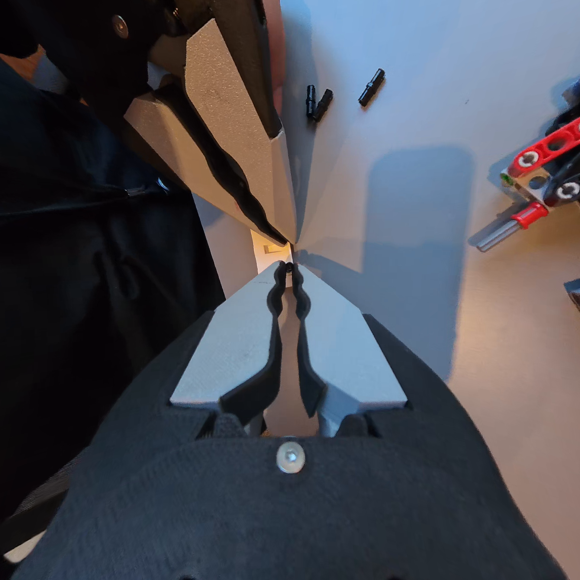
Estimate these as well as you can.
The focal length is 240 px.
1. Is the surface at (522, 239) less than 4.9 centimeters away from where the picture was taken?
no
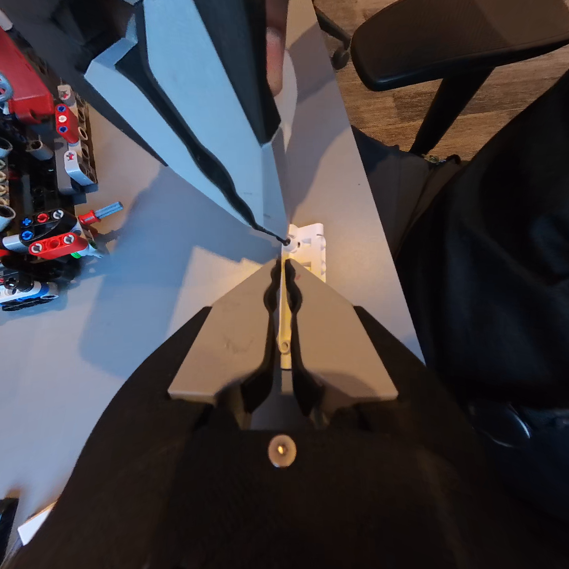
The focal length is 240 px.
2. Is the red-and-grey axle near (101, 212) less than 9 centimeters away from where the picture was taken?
no
